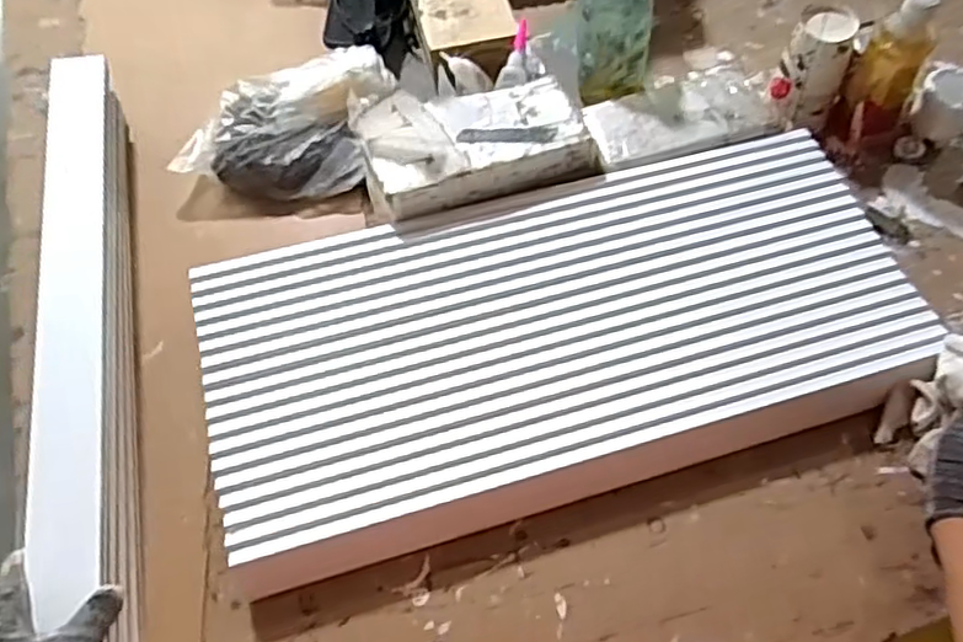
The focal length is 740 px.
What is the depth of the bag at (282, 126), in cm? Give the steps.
Edge pixels: (169, 165), (393, 90)
Physical size ≈ 26.2 cm
Apparent size = √((393 − 169)² + (165 − 90)²) = 236 px
Depth = focal length × physical size ÷ apparent size = 740 × 26.2 ÷ 236 = 82.2 cm
